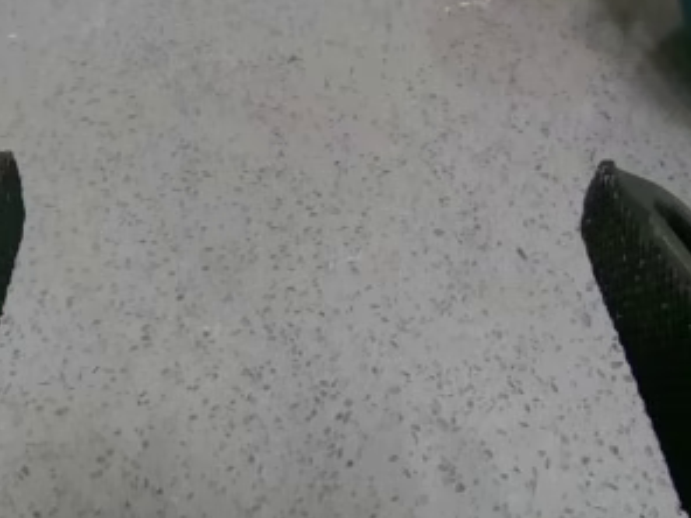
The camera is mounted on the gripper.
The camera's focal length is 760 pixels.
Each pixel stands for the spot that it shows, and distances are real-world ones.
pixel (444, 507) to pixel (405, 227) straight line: 135 mm.
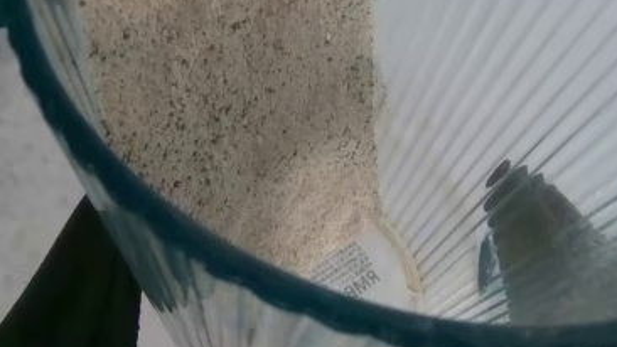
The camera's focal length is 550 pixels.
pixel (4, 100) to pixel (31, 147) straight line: 35 mm.
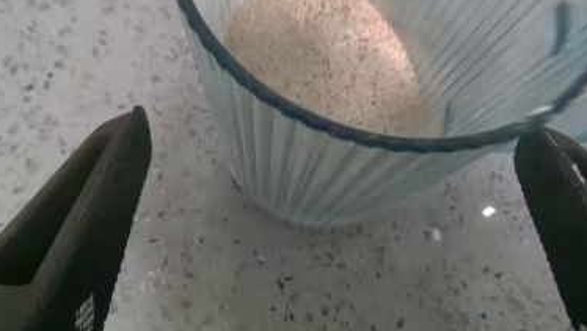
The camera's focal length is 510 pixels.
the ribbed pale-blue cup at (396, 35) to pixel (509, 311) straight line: 111 mm.
